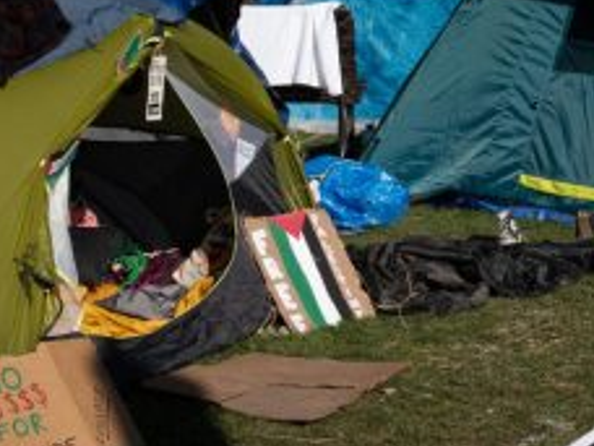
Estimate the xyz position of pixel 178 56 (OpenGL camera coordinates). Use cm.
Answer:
(-43, 60, -682)

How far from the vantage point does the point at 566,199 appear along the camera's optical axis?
8481 millimetres

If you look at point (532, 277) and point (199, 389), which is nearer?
point (199, 389)

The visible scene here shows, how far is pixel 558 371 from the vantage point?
6288 mm

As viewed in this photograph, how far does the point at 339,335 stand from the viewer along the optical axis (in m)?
6.75

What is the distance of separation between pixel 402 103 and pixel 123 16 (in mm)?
2499

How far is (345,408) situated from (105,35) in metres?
1.54

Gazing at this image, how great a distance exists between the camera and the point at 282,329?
677 centimetres

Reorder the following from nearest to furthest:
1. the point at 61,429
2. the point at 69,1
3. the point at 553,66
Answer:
1. the point at 61,429
2. the point at 69,1
3. the point at 553,66

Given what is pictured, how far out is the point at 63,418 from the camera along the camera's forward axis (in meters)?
5.53

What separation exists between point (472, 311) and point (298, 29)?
2850mm

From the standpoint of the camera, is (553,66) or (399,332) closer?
(399,332)

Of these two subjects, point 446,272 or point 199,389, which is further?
point 446,272

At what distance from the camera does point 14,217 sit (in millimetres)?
5935

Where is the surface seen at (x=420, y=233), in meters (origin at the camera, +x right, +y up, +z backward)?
(0.54, -0.05, -8.22)

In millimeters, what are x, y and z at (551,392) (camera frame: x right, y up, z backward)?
(820, -548, -6072)

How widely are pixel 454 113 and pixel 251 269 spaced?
2282mm

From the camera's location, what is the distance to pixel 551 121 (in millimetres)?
8583

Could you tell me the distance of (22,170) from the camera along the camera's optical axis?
5976 millimetres

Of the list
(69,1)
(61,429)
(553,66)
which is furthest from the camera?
(553,66)

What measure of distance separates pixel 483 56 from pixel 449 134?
40cm

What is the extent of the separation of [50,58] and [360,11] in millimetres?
4707

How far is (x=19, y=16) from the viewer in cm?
626
